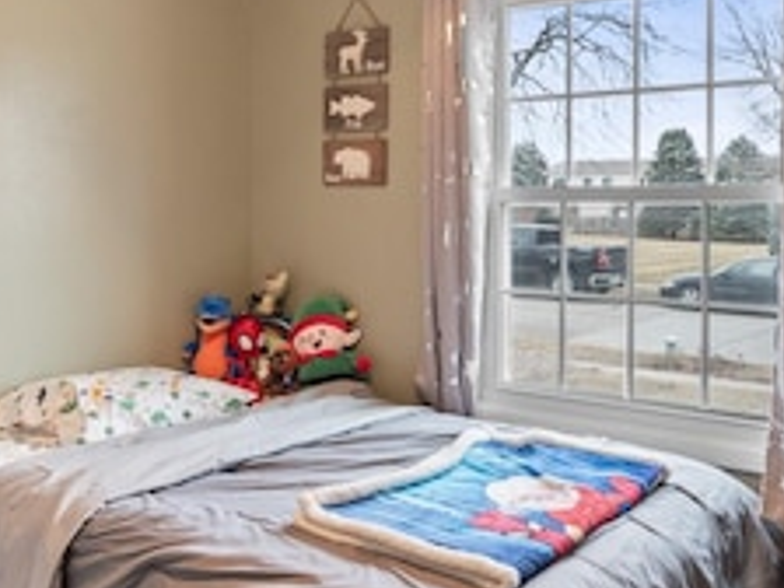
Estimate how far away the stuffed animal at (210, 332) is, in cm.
326.5
